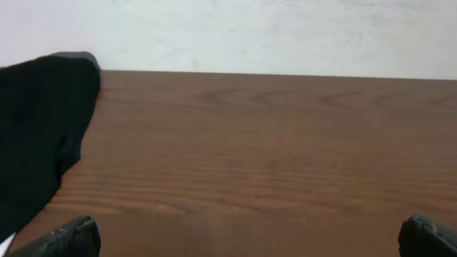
### Does the black garment at (13, 114) appear on the left or right relative to the tool tip?
Left, no doubt.

### Along the approach direction, how far must the gripper still advance to reach the black garment at (13, 114)? No need to be exact.
Approx. 12 inches.

